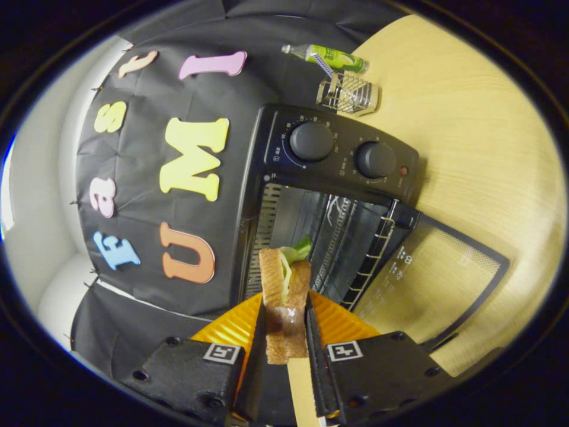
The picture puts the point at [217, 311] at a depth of 0.81 m.
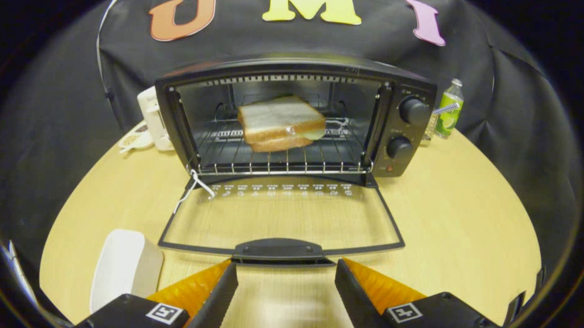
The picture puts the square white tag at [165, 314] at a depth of 0.05 m.
